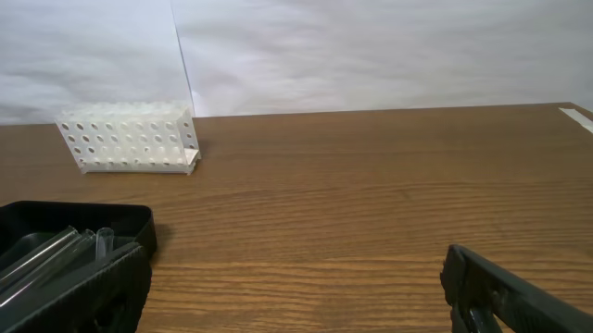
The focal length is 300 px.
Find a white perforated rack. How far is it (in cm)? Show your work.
Pixel: (124, 137)
Endpoints: (64, 138), (195, 138)
Size in pixels = 195 − 64 = 131 px
Physical size ≈ 19.4 cm
Depth = focal length × physical size ÷ size in pixels = 300 × 19.4 ÷ 131 = 44.4 cm
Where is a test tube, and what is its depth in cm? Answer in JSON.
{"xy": [44, 251], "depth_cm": 31.2}
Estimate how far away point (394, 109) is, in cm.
62.2
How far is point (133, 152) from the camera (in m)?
0.46
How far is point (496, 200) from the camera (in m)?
0.38
